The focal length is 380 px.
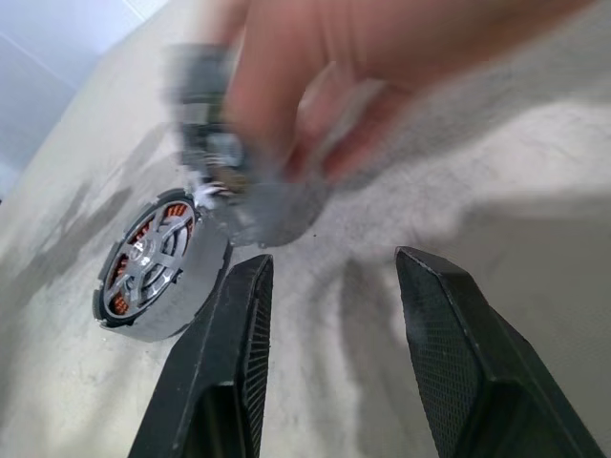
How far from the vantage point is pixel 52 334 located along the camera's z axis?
10.97 inches

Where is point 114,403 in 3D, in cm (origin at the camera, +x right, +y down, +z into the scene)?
(-9.8, 9.2, 19.7)

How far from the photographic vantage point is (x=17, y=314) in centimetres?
34.1

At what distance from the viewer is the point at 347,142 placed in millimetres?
142

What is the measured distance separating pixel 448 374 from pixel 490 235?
0.207 feet

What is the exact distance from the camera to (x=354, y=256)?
0.486 ft

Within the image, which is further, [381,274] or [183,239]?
[183,239]

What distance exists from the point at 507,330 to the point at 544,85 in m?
0.107

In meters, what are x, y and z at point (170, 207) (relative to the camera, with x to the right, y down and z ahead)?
(-0.077, -0.013, 0.225)

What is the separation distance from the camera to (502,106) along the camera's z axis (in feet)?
0.455

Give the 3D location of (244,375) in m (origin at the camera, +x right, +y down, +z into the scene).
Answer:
(-0.009, 0.025, 0.063)

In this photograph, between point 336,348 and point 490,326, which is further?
point 336,348

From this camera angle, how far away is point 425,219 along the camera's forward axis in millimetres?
137

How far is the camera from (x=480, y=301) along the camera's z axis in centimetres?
7.2

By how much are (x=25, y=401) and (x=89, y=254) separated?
0.368ft

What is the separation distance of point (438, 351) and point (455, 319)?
0.011 m

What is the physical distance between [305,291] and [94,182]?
0.336m

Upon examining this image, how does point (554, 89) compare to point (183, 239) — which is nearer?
point (554, 89)

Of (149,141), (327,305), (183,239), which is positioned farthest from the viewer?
(149,141)

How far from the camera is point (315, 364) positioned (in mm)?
134

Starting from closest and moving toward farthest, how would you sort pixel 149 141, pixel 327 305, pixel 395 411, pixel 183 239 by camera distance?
1. pixel 395 411
2. pixel 327 305
3. pixel 183 239
4. pixel 149 141

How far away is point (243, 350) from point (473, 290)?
0.046 meters

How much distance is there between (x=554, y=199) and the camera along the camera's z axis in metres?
0.112
